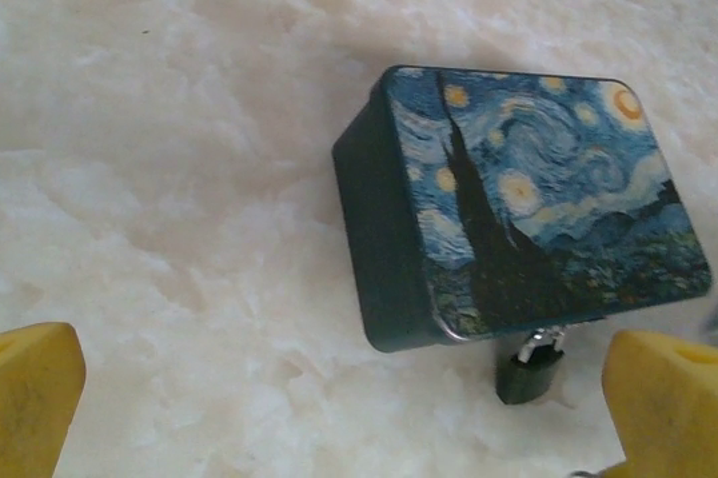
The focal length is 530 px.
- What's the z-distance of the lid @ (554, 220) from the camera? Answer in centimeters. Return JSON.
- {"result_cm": 24.9}
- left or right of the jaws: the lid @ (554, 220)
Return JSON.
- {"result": "right"}
